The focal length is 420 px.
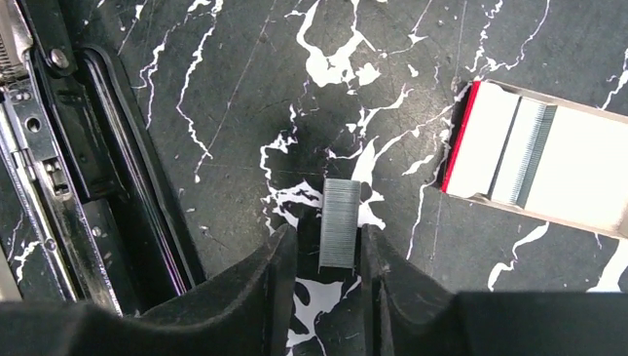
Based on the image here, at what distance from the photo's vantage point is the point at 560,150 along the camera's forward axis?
136 millimetres

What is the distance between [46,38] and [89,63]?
0.046 feet

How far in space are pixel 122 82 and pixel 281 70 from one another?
0.053m

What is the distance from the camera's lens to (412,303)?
77 mm

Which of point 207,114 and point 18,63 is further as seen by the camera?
point 207,114

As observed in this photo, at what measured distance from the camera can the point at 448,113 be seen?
143 millimetres

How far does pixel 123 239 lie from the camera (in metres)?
0.141

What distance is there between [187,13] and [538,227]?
14.3cm

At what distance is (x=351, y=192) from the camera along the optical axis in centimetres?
14.9

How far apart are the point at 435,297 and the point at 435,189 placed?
7.3cm

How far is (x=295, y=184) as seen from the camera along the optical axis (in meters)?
0.151

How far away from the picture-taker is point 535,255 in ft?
0.484

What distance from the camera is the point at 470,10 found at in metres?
0.137

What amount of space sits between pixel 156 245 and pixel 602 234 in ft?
0.520

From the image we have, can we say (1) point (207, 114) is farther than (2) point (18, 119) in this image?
Yes

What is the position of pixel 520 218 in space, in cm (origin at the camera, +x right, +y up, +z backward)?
(7.5, -1.5, -14.6)

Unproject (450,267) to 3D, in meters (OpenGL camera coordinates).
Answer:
(0.050, -0.033, -0.151)

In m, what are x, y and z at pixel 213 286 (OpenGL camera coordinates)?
(-0.021, -0.023, -0.092)

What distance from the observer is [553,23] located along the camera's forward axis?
13.5 cm

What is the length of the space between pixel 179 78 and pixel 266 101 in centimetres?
3.0
